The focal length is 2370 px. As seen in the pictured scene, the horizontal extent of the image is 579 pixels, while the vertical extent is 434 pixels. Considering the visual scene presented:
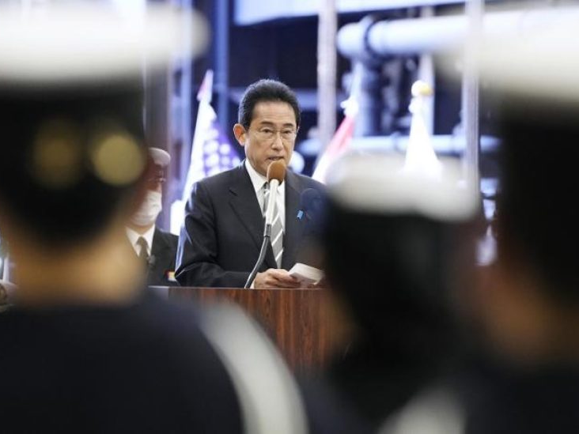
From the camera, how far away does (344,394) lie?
6.75 feet

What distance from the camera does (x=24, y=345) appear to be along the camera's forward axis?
2.00 meters

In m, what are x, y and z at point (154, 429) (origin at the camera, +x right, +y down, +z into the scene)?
(-0.11, 0.18, 1.98)

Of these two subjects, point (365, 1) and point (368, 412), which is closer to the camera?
point (368, 412)

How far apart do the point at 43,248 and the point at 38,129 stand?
0.36 ft

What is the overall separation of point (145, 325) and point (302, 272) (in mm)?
4199

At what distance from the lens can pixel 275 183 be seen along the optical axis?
7.26 m

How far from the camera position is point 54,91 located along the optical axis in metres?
2.06

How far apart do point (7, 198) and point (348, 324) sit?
12.7 inches

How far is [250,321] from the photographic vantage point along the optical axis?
2.23 metres

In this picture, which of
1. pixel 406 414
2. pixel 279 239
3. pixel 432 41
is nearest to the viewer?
pixel 406 414

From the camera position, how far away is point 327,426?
2.00m

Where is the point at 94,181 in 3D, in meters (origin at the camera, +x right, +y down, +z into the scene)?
(-0.17, -0.03, 2.08)

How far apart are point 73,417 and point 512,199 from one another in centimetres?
44

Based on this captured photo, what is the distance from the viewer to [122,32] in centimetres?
212

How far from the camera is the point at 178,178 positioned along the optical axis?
20528mm

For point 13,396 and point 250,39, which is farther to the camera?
point 250,39

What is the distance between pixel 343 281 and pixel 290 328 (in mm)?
3829

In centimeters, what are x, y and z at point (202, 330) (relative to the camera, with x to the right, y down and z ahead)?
(-8, 10, 206)

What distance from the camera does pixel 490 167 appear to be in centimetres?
184

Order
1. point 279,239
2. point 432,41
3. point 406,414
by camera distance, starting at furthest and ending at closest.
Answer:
1. point 432,41
2. point 279,239
3. point 406,414

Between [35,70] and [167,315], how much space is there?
24cm

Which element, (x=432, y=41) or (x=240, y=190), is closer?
(x=240, y=190)
